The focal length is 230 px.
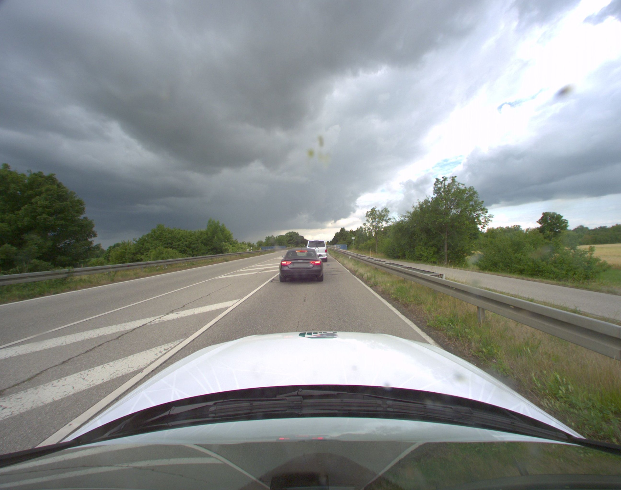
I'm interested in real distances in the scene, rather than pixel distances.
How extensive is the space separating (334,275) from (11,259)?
21.4 metres

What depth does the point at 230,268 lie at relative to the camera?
16.2m

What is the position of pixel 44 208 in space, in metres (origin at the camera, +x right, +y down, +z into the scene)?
(-19.01, -2.42, 16.32)

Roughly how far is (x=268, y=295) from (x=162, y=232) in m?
25.7

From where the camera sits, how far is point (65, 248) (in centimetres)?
1871

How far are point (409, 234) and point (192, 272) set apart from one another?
17075 millimetres

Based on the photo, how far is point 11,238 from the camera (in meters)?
15.9

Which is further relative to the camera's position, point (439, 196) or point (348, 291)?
point (439, 196)

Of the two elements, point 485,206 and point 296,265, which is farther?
point 485,206

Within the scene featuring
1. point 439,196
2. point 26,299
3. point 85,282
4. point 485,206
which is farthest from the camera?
point 439,196

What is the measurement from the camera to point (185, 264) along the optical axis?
17.2 m

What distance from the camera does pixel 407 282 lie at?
7541 mm

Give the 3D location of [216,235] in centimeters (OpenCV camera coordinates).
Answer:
(-1269, -105, 2990)

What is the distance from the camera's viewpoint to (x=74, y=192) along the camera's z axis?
63.5 feet

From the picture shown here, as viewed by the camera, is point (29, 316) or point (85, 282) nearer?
point (29, 316)

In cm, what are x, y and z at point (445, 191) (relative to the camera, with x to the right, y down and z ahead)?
(847, -334, 1500)

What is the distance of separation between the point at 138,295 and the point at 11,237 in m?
17.6

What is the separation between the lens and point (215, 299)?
6.74 metres

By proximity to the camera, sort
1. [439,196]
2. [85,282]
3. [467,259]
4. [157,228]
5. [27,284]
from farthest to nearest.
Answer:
[157,228], [467,259], [439,196], [85,282], [27,284]

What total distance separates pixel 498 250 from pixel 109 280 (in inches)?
750

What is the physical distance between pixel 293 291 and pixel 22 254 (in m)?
20.5

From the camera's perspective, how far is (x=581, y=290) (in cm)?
692

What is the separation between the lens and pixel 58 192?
1763 centimetres
